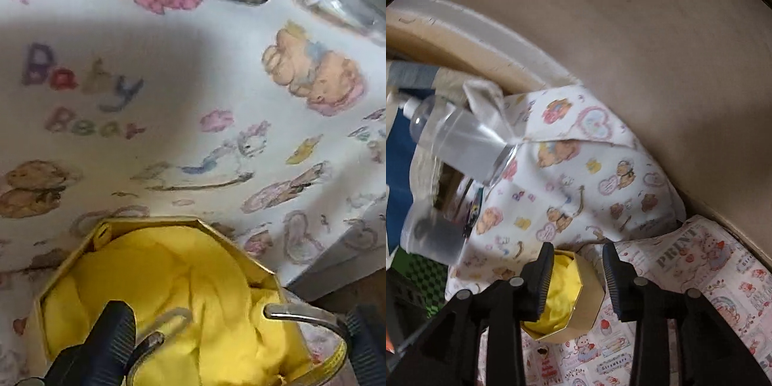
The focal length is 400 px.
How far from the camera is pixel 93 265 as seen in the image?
16.0 cm

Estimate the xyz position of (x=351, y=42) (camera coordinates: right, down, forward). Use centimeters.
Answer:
(5.5, -5.4, 12.7)

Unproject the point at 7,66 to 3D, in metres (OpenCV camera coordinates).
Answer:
(-0.042, -0.028, 0.080)

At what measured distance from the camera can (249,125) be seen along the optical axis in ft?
0.412

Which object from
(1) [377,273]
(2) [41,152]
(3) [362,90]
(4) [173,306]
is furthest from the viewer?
(1) [377,273]

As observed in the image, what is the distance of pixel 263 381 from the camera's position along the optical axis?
17.2cm

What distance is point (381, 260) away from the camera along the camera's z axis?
0.961 feet

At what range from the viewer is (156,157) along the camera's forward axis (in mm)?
125

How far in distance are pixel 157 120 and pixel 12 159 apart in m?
0.045

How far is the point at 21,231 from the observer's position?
15.2cm

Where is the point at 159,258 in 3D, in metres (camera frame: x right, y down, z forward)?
(-0.014, 0.028, 0.170)

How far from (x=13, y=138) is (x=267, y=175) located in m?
0.100

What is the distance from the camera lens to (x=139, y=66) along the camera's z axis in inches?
3.75

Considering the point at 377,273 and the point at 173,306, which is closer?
the point at 173,306

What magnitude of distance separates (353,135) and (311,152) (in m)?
0.023

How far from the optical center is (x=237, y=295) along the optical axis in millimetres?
177

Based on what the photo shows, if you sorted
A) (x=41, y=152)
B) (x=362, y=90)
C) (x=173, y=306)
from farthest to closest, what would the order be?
(x=173, y=306), (x=362, y=90), (x=41, y=152)

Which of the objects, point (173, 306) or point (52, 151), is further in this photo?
point (173, 306)

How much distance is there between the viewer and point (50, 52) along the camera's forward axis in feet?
0.271

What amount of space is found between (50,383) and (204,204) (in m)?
0.103

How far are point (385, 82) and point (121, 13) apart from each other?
3.98 inches

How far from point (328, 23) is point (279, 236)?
0.485ft
